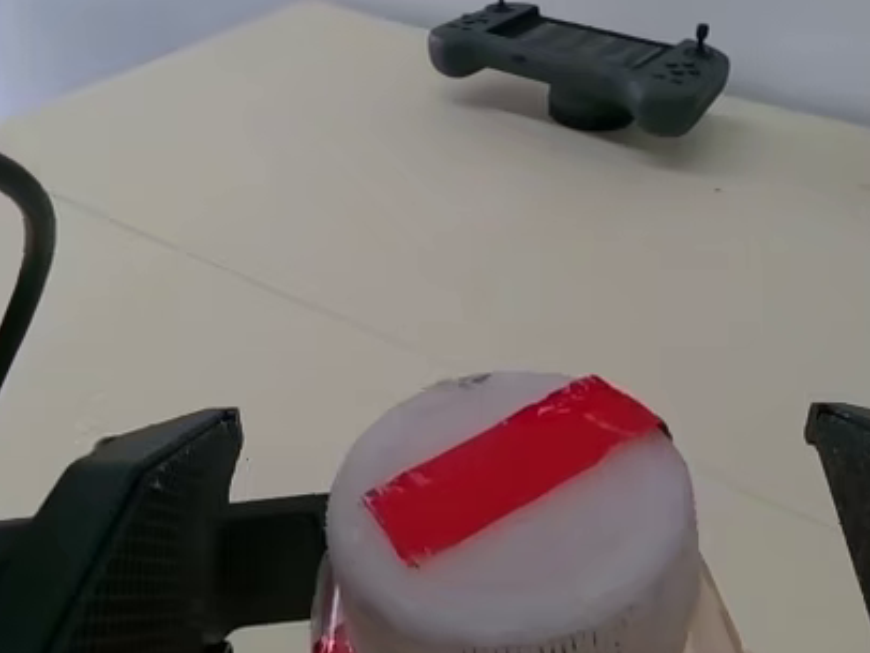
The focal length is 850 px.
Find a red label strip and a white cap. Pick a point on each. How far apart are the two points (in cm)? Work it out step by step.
Red label strip: at (440, 504), depth ≈ 8.5 cm
White cap: at (534, 634), depth ≈ 7.7 cm
Offset in the image plane ≈ 1.4 cm
Depth offset = 8.5 − 7.7 = 0.8 cm
Total distance = √(offset in the image plane² + depth offset²) = √(1.4² + 0.8²) = 1.6 cm
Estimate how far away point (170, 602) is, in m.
0.08
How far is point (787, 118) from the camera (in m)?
0.61
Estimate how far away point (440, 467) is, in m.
0.09
